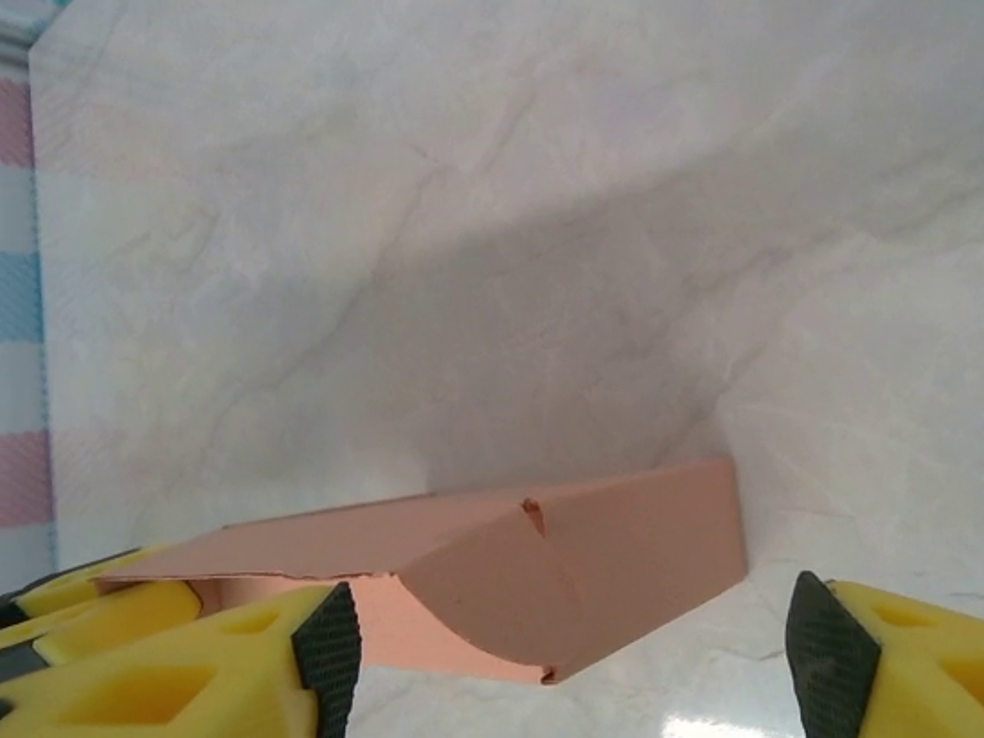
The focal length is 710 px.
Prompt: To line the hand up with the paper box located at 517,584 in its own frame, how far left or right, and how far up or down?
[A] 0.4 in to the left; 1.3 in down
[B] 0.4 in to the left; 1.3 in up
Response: [A]

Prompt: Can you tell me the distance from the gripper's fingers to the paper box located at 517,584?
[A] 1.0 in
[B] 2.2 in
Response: [B]

